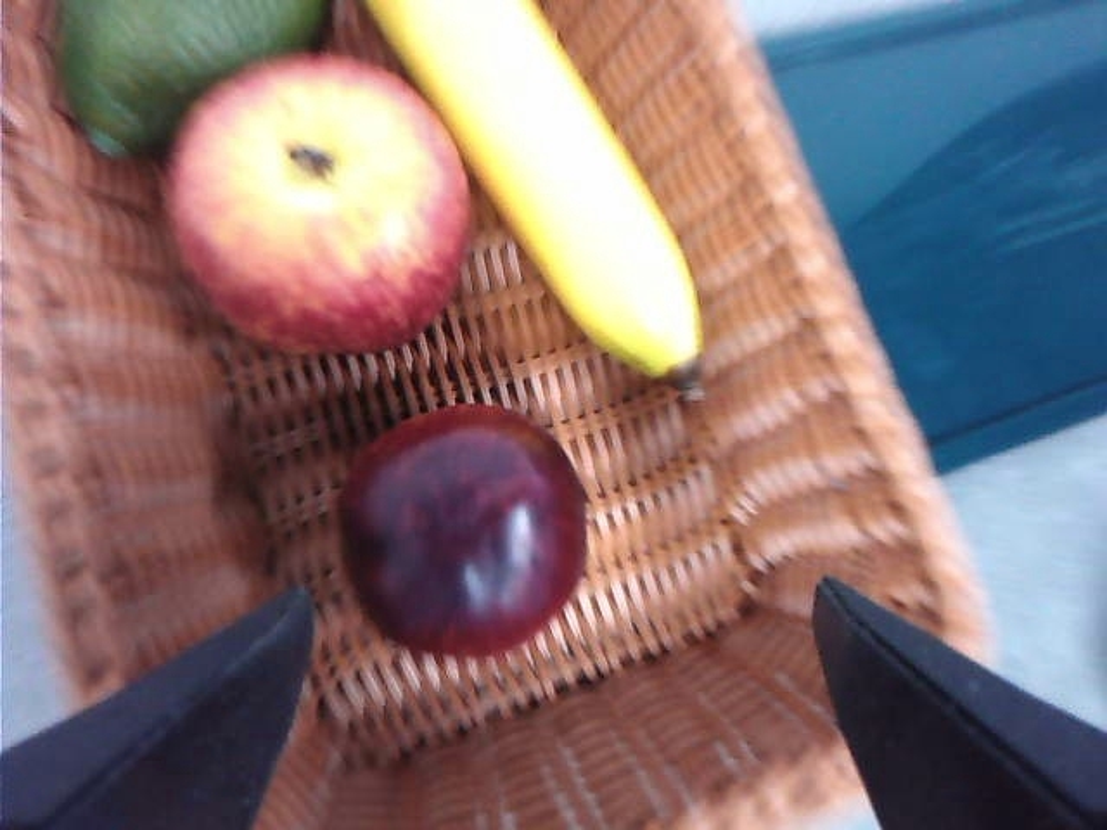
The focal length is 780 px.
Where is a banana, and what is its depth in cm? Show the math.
Position in the image: (545, 182)
Edge pixels: (503, 215), (618, 141)
Apparent size = √((618 - 503)² + (215 - 141)²) = 137 px
Actual size ≈ 3.7 cm
Depth = focal length · actual size / apparent size = 780 · 3.7 / 137 = 21.1 cm
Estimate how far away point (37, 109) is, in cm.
19.2
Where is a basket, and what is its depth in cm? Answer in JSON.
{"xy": [763, 469], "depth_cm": 22.3}
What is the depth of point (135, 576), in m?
0.173
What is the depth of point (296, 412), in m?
0.225
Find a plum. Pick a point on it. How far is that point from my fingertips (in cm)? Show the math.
Where the fingertips would meet: pixel (572, 604), depth ≈ 12.3 cm
Plum: pixel (462, 528), depth ≈ 16.7 cm
Forward = object depth - fingertip depth = 16.7 - 12.3 = 4.4 cm
Right of the fingertips ≈ -2.3 cm
Down from the fingertips ≈ -0.6 cm
Total distance = √(forward² + right² + down²) = √(4.4² + (-2.3)² + (-0.6)²) = 5.0 cm
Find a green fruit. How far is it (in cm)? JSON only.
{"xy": [165, 54], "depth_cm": 18.8}
